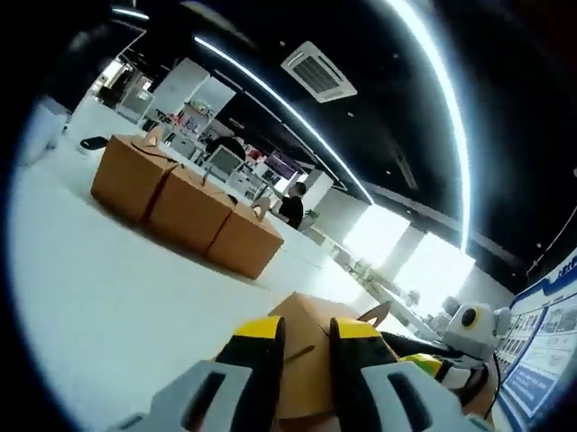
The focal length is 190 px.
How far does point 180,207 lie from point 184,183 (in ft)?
0.103

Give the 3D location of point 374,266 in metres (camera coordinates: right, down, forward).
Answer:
(1.789, 0.862, 4.451)

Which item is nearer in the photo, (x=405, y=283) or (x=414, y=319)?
(x=414, y=319)

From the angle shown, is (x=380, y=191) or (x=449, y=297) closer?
(x=449, y=297)

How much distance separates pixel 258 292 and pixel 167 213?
171 mm

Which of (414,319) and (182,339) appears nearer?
(182,339)

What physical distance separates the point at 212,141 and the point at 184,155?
24.21 inches

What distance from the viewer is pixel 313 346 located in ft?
0.316

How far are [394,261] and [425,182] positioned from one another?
6.845ft

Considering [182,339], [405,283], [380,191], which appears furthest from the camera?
[380,191]

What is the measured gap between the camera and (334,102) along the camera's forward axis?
2604mm

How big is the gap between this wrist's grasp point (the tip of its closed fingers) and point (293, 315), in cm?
1.3

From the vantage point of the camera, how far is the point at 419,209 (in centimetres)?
370.6

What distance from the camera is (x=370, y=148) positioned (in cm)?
334.6

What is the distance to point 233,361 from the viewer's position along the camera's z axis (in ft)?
0.193

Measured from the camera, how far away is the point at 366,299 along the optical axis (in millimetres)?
781

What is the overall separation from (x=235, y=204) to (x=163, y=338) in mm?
206

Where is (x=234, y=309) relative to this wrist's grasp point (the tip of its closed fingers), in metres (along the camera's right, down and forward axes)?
(-0.076, 0.039, 0.073)

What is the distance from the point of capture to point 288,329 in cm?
11.9

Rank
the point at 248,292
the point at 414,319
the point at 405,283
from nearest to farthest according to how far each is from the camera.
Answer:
the point at 248,292
the point at 414,319
the point at 405,283

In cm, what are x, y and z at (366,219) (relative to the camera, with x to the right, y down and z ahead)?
(177.6, -36.4, 508.9)

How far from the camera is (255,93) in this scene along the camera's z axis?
12.119 feet

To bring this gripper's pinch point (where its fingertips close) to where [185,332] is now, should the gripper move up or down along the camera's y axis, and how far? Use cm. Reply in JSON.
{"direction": "down", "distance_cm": 3.3}

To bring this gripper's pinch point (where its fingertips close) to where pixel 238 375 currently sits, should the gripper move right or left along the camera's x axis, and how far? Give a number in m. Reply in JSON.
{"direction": "left", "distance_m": 0.020}

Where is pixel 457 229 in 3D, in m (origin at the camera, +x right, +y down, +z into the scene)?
(3.150, -0.066, 2.927)

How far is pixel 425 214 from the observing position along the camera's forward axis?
3.602 metres

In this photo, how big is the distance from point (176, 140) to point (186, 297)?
3.057 meters
